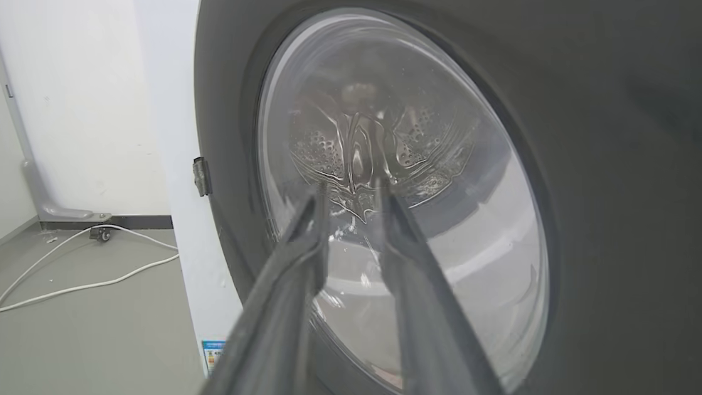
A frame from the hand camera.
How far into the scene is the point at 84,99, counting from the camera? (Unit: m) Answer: Somewhere near 0.944 m.
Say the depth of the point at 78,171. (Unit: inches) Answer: I'd estimate 41.2 in.
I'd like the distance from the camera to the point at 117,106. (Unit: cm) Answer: 95.6 cm, roughly.
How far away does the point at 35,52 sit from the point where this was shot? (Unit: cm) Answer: About 88.1 cm.
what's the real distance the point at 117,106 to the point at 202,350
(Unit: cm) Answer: 74.2 cm or so.
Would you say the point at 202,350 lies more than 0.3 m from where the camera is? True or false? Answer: True
